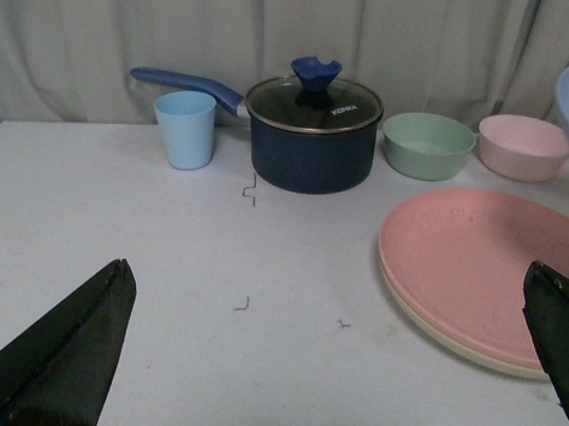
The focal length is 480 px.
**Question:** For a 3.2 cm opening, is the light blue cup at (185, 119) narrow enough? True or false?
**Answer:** false

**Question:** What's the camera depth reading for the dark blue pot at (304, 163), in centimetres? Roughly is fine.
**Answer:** 55 cm

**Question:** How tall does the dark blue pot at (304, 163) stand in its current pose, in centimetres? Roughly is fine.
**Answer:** 8 cm

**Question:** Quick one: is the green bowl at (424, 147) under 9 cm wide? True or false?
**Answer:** false

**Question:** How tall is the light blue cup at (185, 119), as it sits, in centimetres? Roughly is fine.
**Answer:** 8 cm

